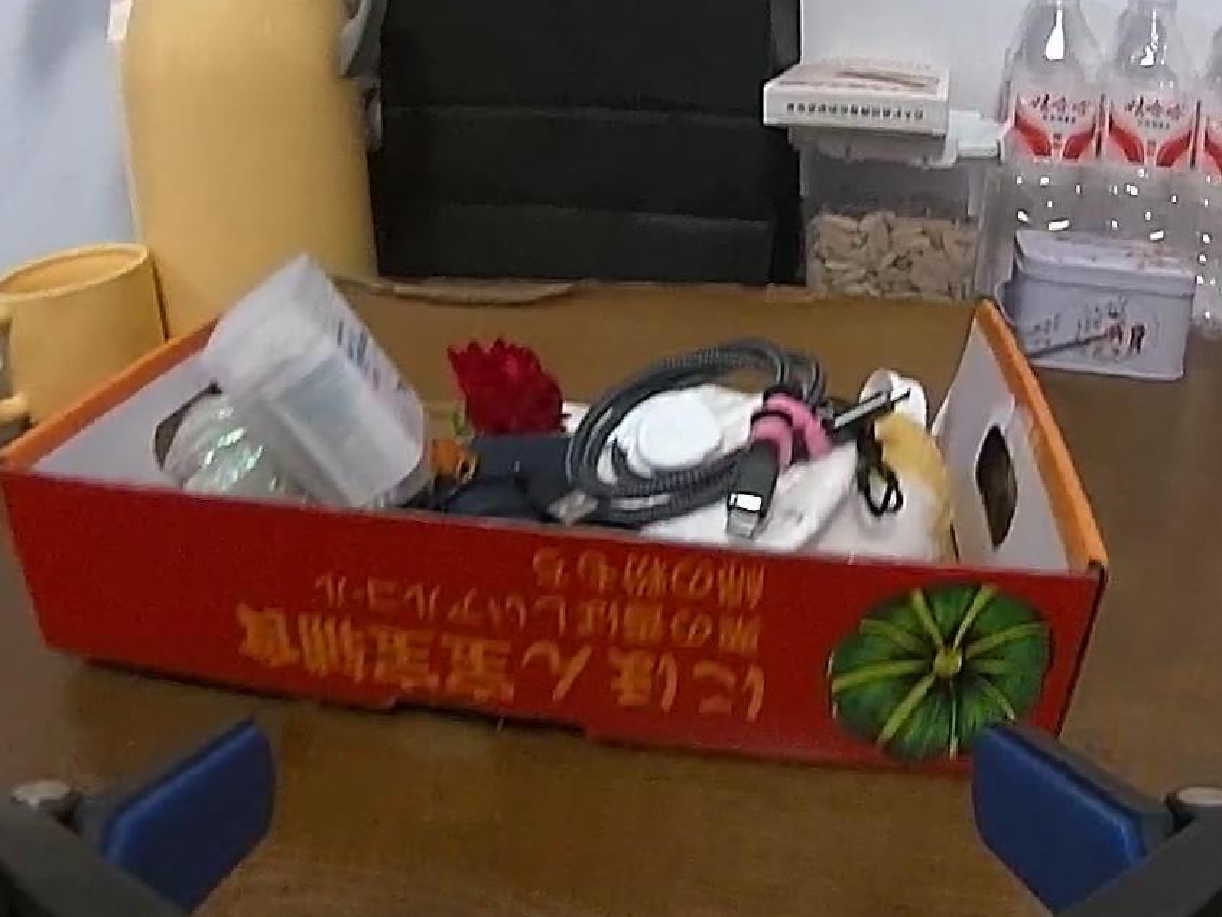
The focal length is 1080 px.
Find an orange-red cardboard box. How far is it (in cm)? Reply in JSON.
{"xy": [611, 634], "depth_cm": 28.2}
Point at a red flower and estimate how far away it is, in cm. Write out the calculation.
Location: (507, 387)
Endpoints: (463, 395), (554, 380)
Size in pixels = sqrt((554 - 463)**2 + (395 - 380)**2) = 92 px
Real size ~ 3.9 cm
Depth = focal length * real size / size in pixels = 1080 * 3.9 / 92 = 45.8 cm
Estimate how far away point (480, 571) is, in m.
0.279
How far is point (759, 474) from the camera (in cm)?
30.6
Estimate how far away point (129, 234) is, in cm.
89.3
